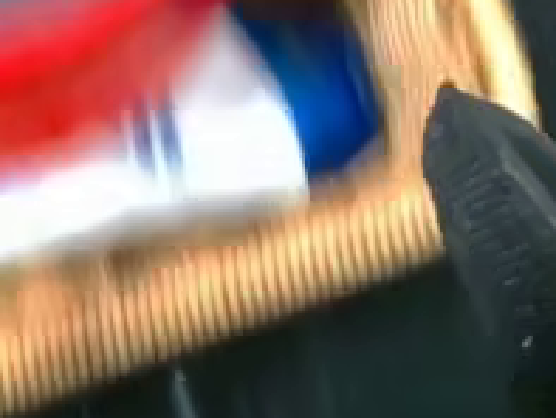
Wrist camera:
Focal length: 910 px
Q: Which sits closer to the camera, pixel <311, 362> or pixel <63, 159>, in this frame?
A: Pixel <63, 159>
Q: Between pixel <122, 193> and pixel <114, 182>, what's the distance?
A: 3 mm
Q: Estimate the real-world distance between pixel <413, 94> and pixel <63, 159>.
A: 84 mm
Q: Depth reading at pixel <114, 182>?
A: 219 mm
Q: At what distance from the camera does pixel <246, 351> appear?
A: 259 mm
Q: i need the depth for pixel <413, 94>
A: 229 mm
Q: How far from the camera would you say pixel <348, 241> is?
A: 207 mm
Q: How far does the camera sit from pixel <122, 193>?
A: 220 mm
